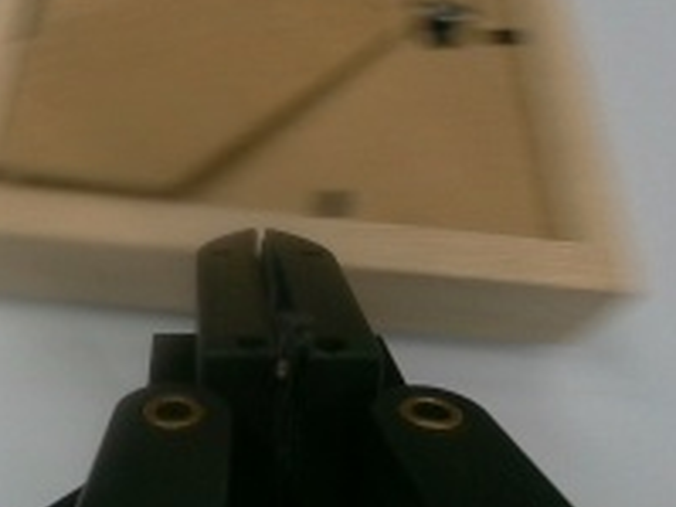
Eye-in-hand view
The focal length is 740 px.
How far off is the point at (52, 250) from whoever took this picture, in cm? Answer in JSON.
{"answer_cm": 11.9}
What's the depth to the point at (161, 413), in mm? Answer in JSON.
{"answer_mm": 70}
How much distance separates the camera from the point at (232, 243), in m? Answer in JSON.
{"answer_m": 0.101}
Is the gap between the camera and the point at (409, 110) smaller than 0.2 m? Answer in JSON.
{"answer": true}
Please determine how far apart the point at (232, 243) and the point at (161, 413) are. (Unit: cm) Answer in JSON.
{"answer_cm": 3.6}
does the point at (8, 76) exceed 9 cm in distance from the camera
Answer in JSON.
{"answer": true}
